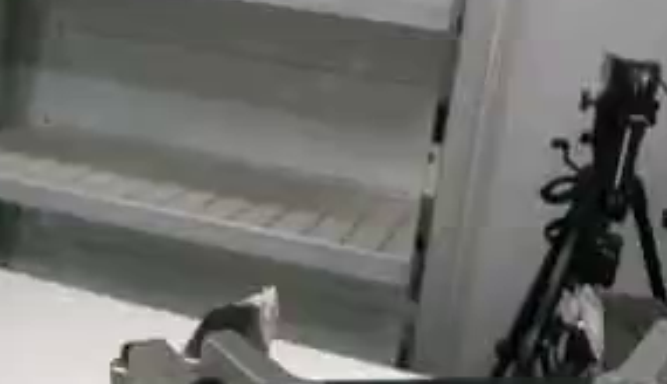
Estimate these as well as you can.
What distance separates the spot at (530, 40) from the camera (feet)? Just the number.
5.0
What's the camera depth reading for the spot at (342, 176) (feet)? Just the number.
5.0
What's the distance from my viewpoint to the spot at (134, 291) (feet)? Just the number.
5.4
For my depth test, please say which of the spot at (1, 361) and the spot at (265, 97) is the farther object.
spot at (265, 97)
If I'm looking through this camera, how far away is the spot at (560, 3) (feet)? Just the number.
4.9
